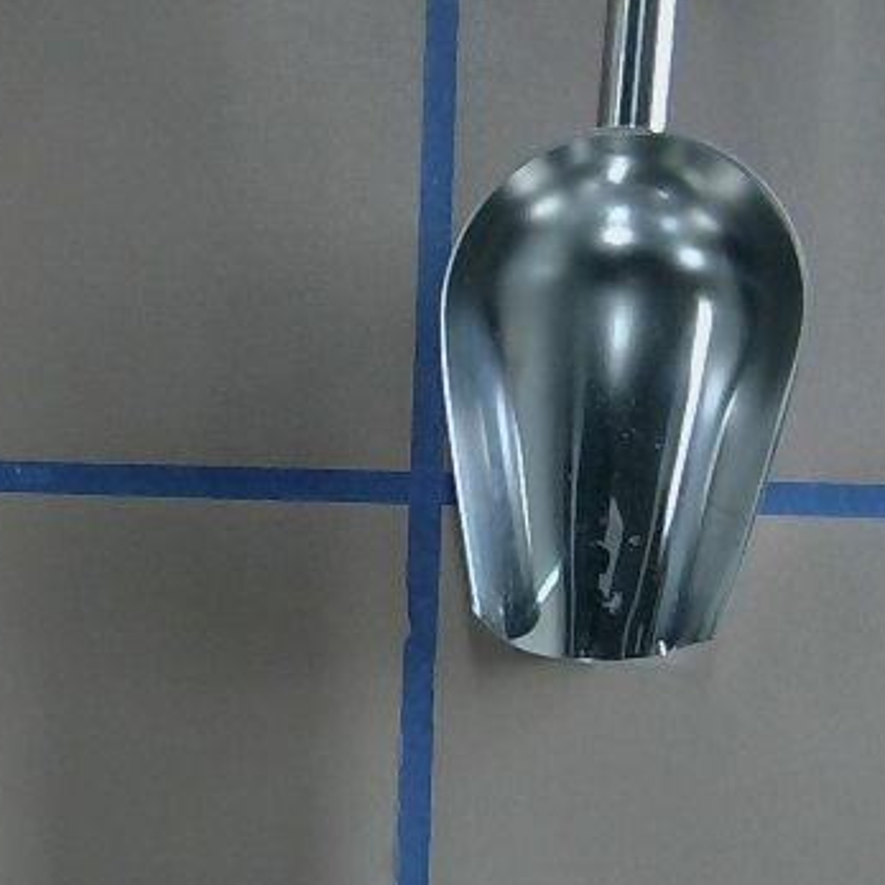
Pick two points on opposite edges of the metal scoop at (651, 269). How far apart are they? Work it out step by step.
Physical span ~ 9.3 cm
Edges: (450, 269), (802, 269)
Span in pixels = 802 - 450 = 352 px
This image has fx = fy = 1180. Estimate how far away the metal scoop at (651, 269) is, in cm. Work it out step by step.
Depth = focal length * physical span / span in pixels = 1180 * 9.3 / 352 = 31.2 cm
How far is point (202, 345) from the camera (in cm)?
36.5
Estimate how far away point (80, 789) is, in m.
0.36
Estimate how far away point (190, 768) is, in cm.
35.7
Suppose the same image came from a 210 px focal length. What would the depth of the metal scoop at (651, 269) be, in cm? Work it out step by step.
Depth = focal length * physical span / span in pixels = 210 * 9.3 / 352 = 5.5 cm
